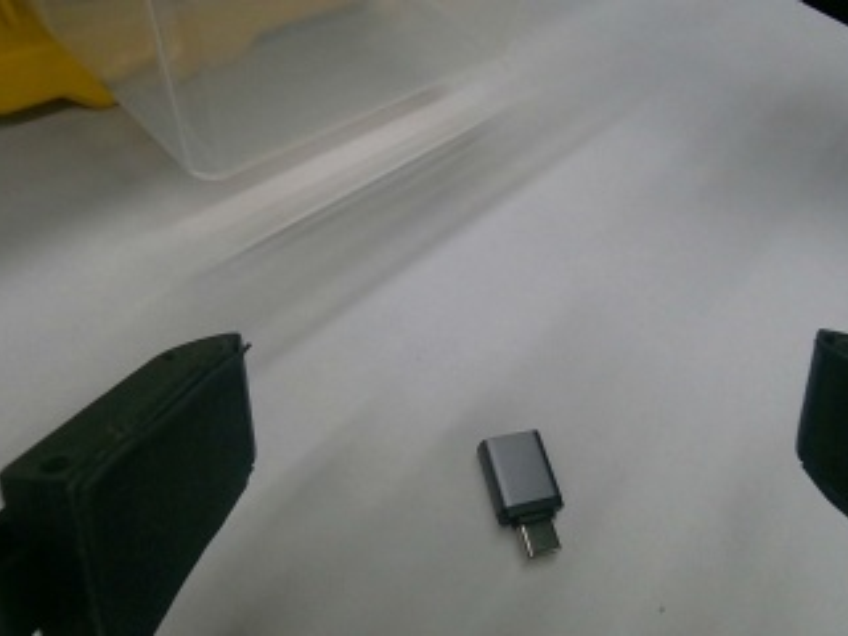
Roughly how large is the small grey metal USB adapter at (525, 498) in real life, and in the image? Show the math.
Physical size: about 2.6 cm
Opposite edges: (507, 436), (542, 553)
Size in the image = sqrt((542 - 507)^2 + (553 - 436)^2) = 122 px
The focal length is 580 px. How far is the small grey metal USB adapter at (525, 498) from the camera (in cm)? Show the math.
Distance from the camera = focal length * physical size / size in the image = 580 * 2.6 / 122 = 12.4 cm
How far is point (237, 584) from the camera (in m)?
0.110
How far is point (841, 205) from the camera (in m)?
0.219
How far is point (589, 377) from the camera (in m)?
0.153
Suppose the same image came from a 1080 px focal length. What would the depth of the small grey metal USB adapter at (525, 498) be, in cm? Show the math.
Distance from the camera = focal length * physical size / size in the image = 1080 * 2.6 / 122 = 23.0 cm
